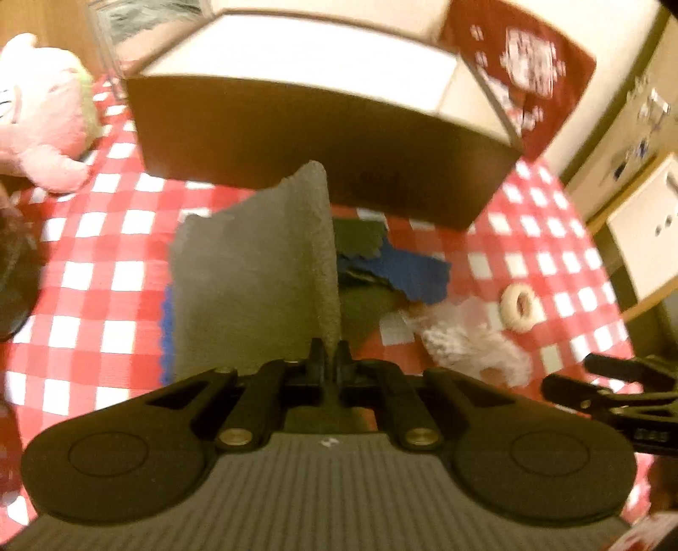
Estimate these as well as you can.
What is the distance between the camera and the brown box near (x=322, y=127)?
A) 22.7 centimeters B) 38.8 centimeters
Answer: A) 22.7 centimeters
Judge whether the checked tablecloth near (x=106, y=271) lies more than 53 centimeters away from the camera.
A) Yes B) No
Answer: B) No
Which would the camera see as farther away: point (x=188, y=205) or point (x=134, y=278)?
A) point (x=188, y=205) B) point (x=134, y=278)
Answer: A) point (x=188, y=205)
How far does point (x=202, y=285) lie from the point of view of this shot?
A) 21.7 centimeters B) 11.7 centimeters
Answer: A) 21.7 centimeters
